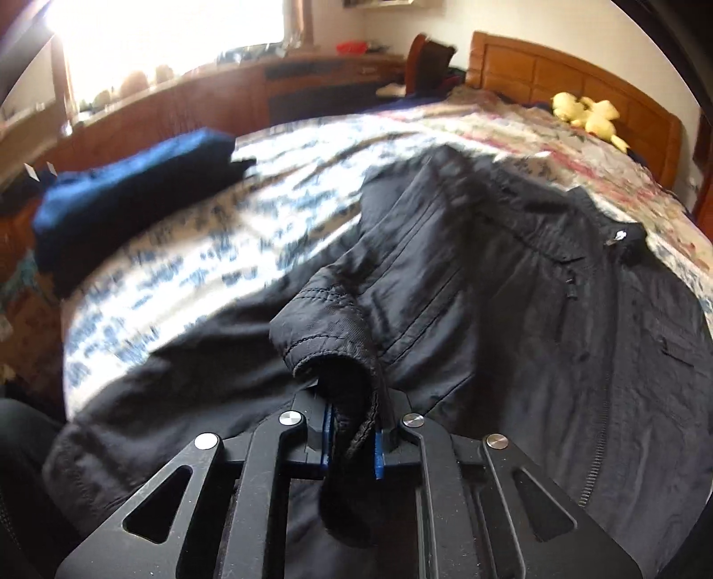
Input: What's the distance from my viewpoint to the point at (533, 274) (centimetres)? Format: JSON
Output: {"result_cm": 21.8}
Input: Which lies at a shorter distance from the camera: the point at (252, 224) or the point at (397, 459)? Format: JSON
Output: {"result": "point at (397, 459)"}
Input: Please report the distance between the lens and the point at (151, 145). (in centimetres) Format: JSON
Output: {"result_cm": 65.8}
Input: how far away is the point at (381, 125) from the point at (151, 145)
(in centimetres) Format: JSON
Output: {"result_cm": 77.5}
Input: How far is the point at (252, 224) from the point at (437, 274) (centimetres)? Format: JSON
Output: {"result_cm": 21.9}
